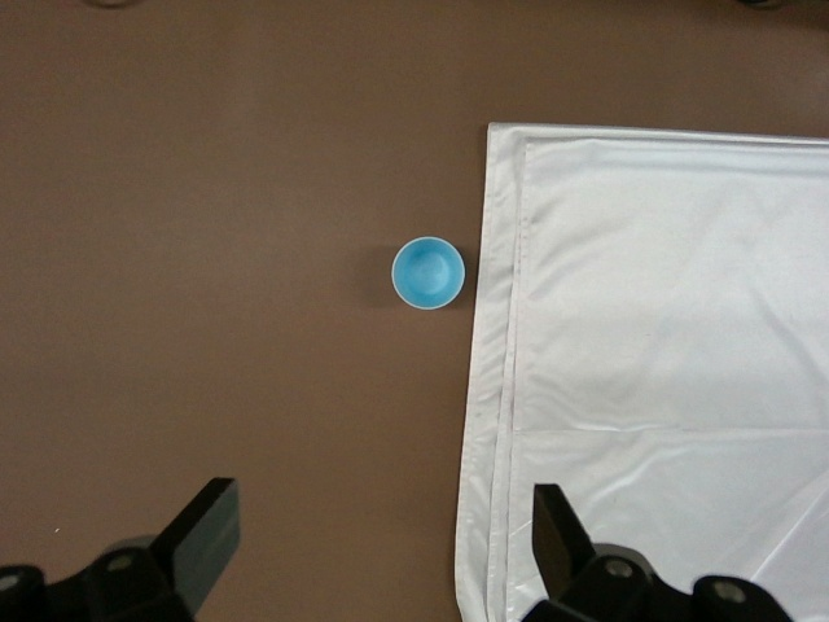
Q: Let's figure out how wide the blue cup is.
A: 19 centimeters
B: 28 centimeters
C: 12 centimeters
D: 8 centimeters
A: D
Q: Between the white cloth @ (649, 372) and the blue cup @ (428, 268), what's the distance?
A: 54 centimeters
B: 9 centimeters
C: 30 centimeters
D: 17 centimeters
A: C
